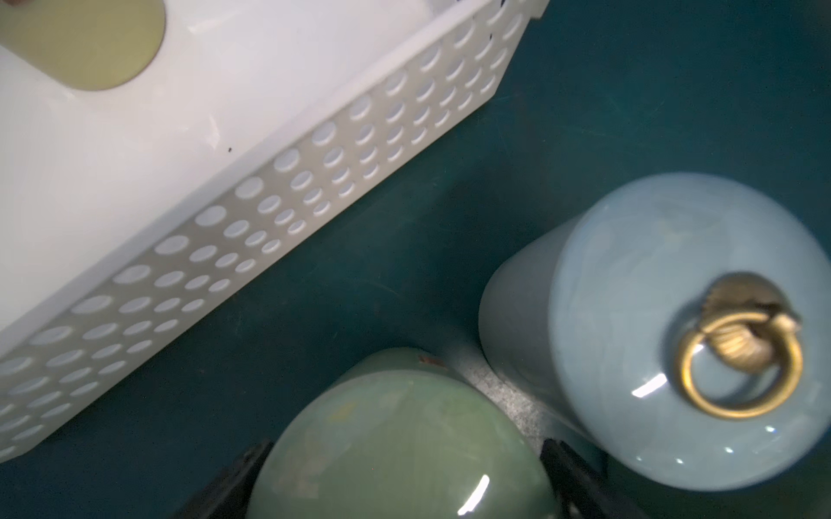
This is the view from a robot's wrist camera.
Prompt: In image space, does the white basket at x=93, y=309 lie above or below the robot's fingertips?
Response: The white basket at x=93, y=309 appears above the robot's fingertips in the picture.

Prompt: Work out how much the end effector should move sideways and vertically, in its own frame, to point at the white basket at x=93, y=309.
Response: The gripper should go 9.4 cm left and 4.3 cm up.

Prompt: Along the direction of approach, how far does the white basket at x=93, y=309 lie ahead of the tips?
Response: Around 1.1 cm to go.

